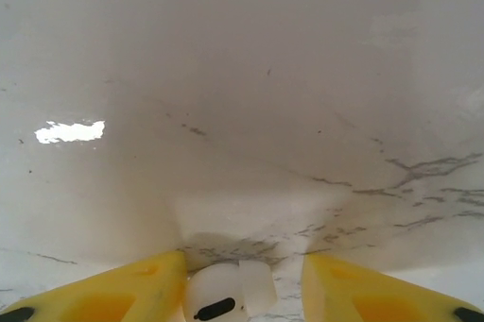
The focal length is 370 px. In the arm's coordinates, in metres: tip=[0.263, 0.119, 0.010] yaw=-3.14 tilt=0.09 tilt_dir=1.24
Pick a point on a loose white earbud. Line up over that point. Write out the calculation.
Loose white earbud: pixel (225, 299)
Going straight down, the gripper lands at: (248, 264)
Offset right in the image ≈ -0.005 m
Offset up in the image ≈ 0.002 m
Image right, in the arm's axes = (cos(yaw), sin(yaw)) = (cos(-3.14), sin(-3.14)) = (-1.000, -0.002)
Image up, in the arm's axes = (-sin(yaw), cos(yaw)) = (0.002, -1.000)
Move = offset right × image right + offset up × image up = -0.005 × (-1.000, -0.002) + 0.002 × (0.002, -1.000) = (0.005, -0.002) m
Goal = tip + move = (0.263, 0.119) + (0.005, -0.002) = (0.268, 0.117) m
Length of the move = √(0.005² + (-0.002)²) = 0.005 m
Lined up before moving (within 0.02 m)? 0.005 < 0.02, so yes
